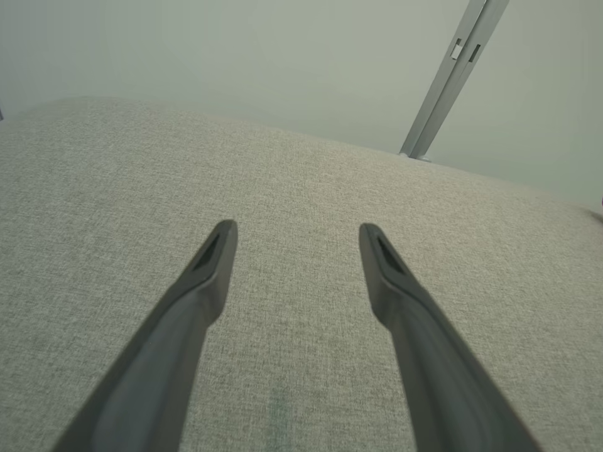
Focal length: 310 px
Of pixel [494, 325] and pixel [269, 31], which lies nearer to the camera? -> pixel [494, 325]
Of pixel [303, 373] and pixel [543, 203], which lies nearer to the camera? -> pixel [303, 373]
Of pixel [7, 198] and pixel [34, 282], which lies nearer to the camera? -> pixel [34, 282]
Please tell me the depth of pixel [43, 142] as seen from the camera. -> 256mm
